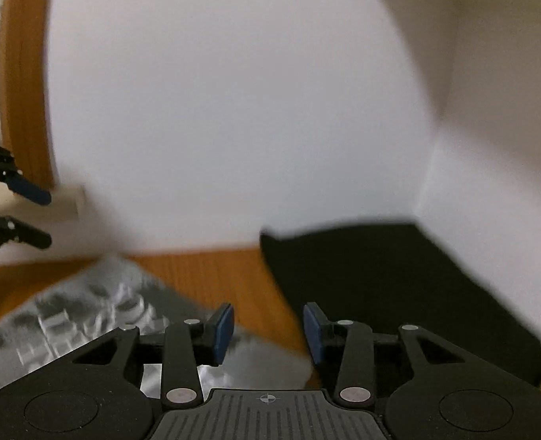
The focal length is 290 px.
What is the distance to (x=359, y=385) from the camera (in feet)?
0.193

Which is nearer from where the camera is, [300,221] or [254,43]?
[254,43]

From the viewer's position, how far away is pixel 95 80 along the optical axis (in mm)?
268

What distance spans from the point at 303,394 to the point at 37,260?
1.444ft

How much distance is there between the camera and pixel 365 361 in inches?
2.68

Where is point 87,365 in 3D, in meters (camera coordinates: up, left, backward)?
(-0.038, 0.050, -0.061)

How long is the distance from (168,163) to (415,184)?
382 millimetres

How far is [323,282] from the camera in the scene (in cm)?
32.9

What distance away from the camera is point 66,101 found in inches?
10.47

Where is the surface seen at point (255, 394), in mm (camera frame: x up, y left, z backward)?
(-40, 3, -59)

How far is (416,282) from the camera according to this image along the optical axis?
12.79 inches

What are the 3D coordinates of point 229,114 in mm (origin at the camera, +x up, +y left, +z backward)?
(128, 49, -338)

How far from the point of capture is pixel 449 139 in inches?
16.45

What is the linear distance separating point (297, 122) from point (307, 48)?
0.098 meters

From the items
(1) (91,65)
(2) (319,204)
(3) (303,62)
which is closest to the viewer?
(1) (91,65)

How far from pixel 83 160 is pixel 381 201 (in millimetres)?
433

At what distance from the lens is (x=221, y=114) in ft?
1.101

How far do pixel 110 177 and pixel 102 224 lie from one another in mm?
67

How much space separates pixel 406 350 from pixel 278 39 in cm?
34.8

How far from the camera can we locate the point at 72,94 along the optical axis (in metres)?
0.265

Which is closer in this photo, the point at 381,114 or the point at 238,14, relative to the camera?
the point at 238,14

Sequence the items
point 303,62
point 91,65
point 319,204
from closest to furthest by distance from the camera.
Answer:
1. point 91,65
2. point 303,62
3. point 319,204

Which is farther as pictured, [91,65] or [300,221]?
[300,221]
